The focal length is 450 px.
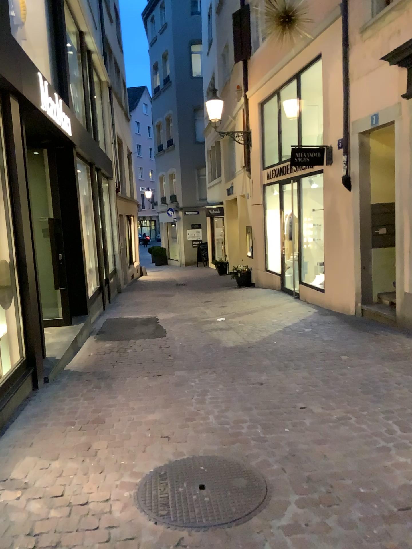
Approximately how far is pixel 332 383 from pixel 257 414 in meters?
0.94

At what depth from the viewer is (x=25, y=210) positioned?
13.4 ft

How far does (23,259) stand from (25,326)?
1.97 ft

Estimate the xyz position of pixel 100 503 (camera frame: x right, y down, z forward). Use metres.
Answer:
(-0.52, 1.19, 2.28)

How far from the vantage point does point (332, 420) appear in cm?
320

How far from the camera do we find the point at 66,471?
2605 mm

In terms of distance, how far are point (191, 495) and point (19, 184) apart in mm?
2962

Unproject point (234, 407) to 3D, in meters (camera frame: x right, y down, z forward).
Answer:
(0.22, 1.08, 3.53)

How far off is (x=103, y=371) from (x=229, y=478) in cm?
239

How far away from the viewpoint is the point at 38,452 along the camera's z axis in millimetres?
2854

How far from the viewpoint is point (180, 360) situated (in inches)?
195

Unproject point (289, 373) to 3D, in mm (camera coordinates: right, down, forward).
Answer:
(812, 1005, 4352)

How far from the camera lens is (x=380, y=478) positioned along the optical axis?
7.99 ft

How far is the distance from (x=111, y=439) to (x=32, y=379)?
1.39m

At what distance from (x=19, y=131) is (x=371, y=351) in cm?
413

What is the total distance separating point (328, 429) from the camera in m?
3.06

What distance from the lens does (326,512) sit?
2137 mm

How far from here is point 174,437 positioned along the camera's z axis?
3.02 meters
